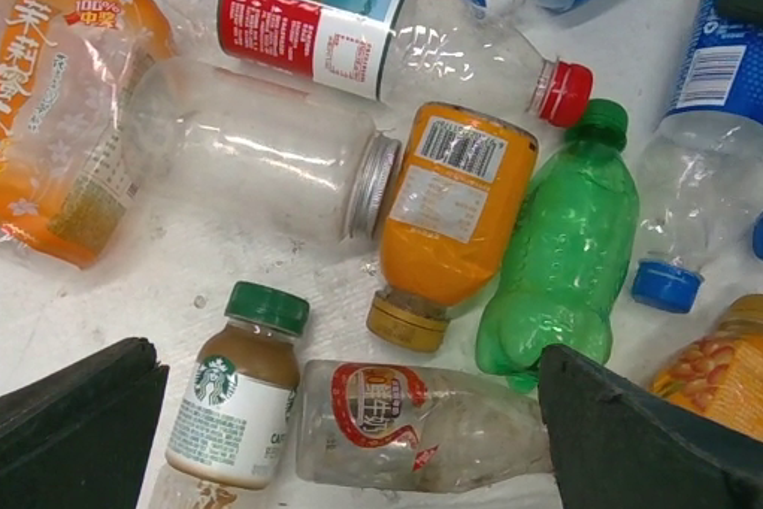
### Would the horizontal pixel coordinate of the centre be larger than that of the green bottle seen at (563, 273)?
No.

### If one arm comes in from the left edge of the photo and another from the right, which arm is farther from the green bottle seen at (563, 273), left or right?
Left.

